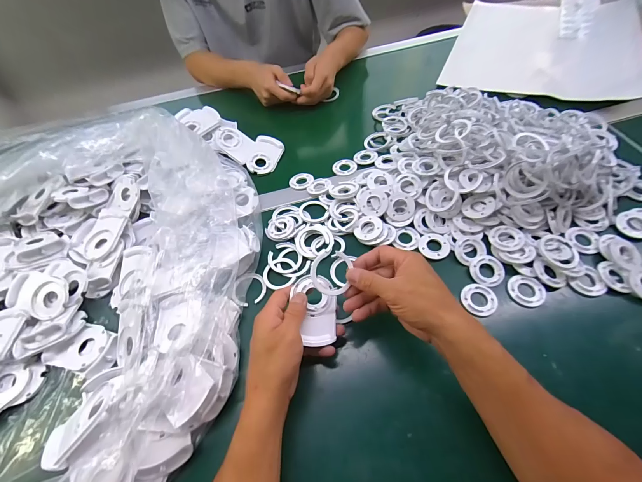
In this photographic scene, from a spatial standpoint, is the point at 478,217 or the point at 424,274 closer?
the point at 424,274

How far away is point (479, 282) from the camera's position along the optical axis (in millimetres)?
413

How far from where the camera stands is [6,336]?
0.409m

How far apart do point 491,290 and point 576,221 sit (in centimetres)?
18.8

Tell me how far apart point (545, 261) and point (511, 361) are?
20.3cm

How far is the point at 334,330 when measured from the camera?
0.361m

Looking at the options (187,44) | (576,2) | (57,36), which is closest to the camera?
(187,44)

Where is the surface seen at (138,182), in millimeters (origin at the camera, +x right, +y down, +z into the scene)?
(-315, -100, 521)

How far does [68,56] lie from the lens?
1475mm

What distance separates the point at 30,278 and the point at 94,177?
190 millimetres

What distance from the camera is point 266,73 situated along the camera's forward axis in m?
0.650

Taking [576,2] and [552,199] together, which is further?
[576,2]

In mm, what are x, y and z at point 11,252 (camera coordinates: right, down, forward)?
(-481, 18, 471)

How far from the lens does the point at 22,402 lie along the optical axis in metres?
0.380

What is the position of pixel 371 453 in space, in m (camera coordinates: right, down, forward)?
(0.054, 0.226, 0.322)

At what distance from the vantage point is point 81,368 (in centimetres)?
38.1

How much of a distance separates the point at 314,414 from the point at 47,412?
0.334m

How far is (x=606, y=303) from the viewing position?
1.232 ft

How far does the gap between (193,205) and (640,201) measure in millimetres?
681

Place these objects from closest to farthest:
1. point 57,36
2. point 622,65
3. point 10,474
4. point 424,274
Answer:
point 424,274 < point 10,474 < point 622,65 < point 57,36

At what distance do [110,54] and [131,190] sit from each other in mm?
1565

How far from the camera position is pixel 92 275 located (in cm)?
45.0

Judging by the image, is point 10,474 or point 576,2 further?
point 576,2
